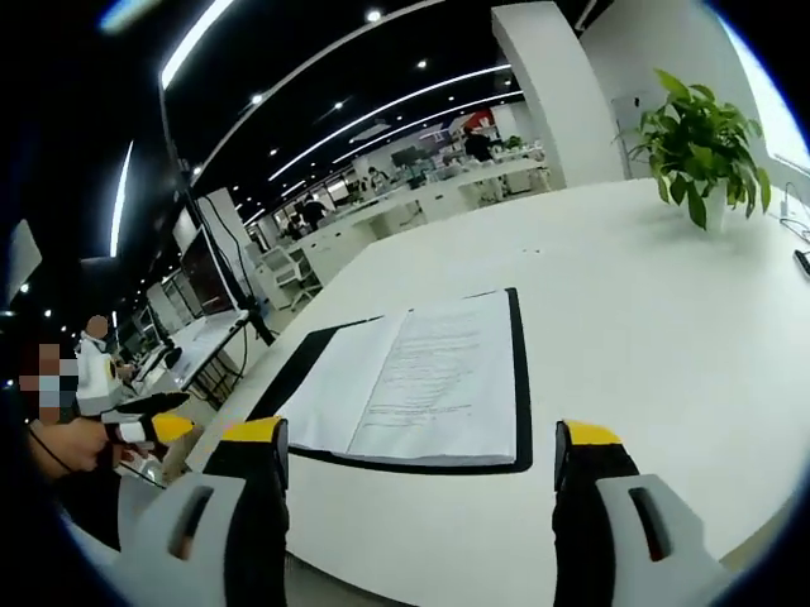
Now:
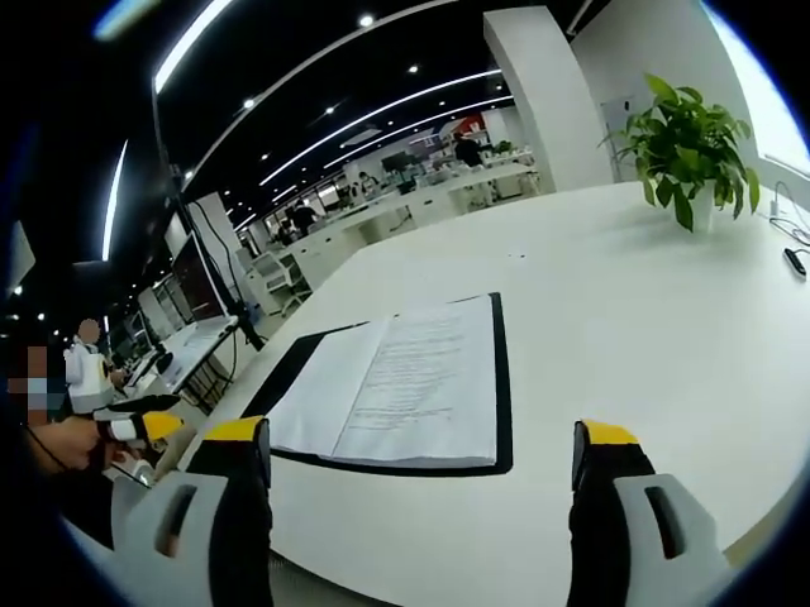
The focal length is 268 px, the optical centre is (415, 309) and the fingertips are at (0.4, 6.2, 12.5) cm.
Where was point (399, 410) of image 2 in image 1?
[416, 406]
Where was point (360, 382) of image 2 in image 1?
[375, 378]
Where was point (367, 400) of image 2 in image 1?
[383, 396]
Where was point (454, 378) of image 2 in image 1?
[472, 375]
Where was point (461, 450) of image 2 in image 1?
[480, 447]
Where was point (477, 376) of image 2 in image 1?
[495, 372]
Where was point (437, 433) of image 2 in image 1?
[455, 430]
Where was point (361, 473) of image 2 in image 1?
[376, 471]
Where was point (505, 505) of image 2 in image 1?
[521, 504]
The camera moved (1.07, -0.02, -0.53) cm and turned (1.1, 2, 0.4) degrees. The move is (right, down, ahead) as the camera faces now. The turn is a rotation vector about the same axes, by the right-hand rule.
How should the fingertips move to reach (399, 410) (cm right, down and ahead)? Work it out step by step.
Same point in image 1: (416, 406)
Lens distortion: small
With the camera's turn undone = (416, 406) rotated by (-1.1, -2, -0.4) degrees = (407, 412)
Disparity in x = 407 − 399 = 8 px, too small to triangulate
Depth by eye ≈ 30.1 cm
Right of the camera ≈ -1.9 cm
Down from the camera ≈ 12.0 cm
Offset = (right, down, depth) − fingertips = (-1.9, 12.0, 30.1) − (0.4, 6.2, 12.5) = (-2.3, 5.8, 17.6) cm
Between the fingers? no
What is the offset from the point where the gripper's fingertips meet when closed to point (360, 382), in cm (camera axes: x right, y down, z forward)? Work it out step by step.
Same point in image 1: (375, 378)
Lens distortion: small
With the camera's turn undone = (375, 378) rotated by (-1.1, -2, -0.4) degrees = (366, 384)
Disparity in x = 366 − 360 = 6 px, too small to triangulate
Depth by eye ≈ 37.7 cm
Right of the camera ≈ -8.1 cm
Down from the camera ≈ 10.8 cm
Offset = (right, down, depth) − fingertips = (-8.1, 10.8, 37.7) − (0.4, 6.2, 12.5) = (-8.5, 4.6, 25.2) cm
Between the fingers? no
